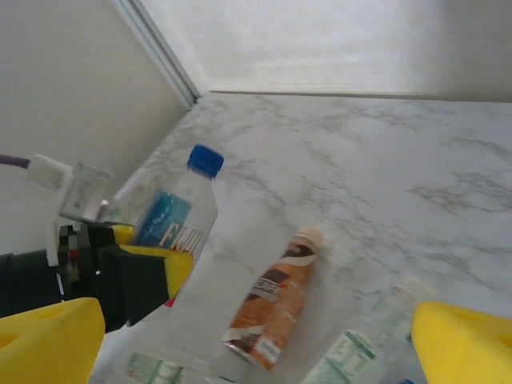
(1) If the held bottle at (172, 215) rolls and bumps the orange-labelled bottle at (272, 308), does the orange-labelled bottle at (272, 308) get pushed right or left as the camera sees it?
Solution: right
(2) Loading items starting from the right side of the image, is the held bottle at (172, 215) loaded before or after the orange-labelled bottle at (272, 308)?
Solution: after
(3) Printing this photo line by line beginning at the top, would the orange-labelled bottle at (272, 308) start printing later than the held bottle at (172, 215)?
Solution: yes
